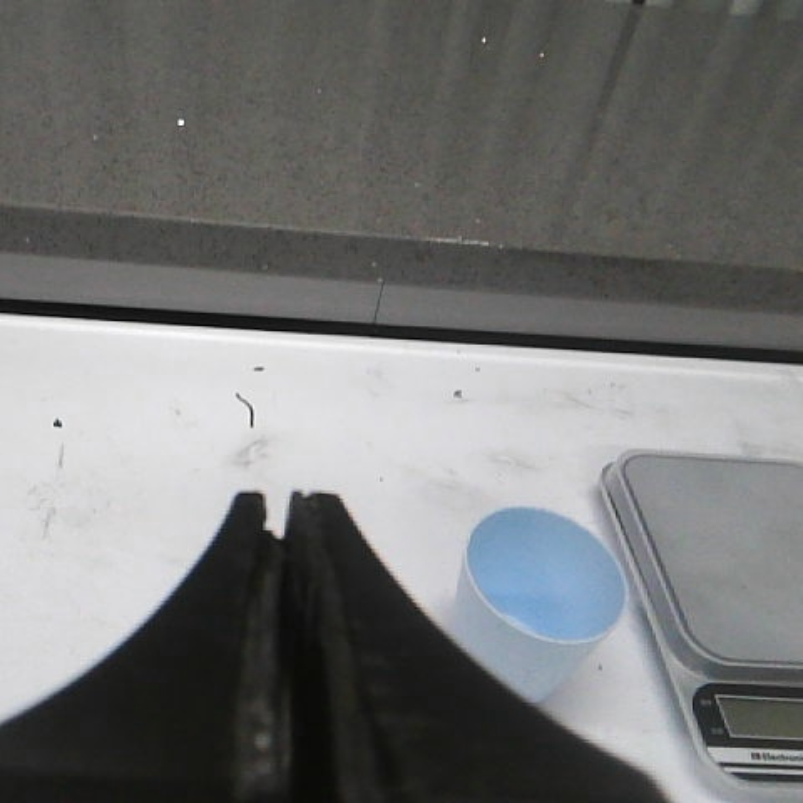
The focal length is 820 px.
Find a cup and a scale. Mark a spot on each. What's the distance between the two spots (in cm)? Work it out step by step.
Cup: pixel (541, 586), depth ~ 44.1 cm
Scale: pixel (723, 534), depth ~ 47.3 cm
Offset in the image plane ~ 11.5 cm
Depth offset = 47.3 - 44.1 = 3.2 cm
Straight-line distance = sqrt(offset in the image plane**2 + depth offset**2) = sqrt(11.5**2 + 3.2**2) = 11.9 cm
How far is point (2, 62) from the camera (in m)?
0.75
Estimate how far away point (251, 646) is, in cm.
7.8
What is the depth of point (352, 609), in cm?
8.5
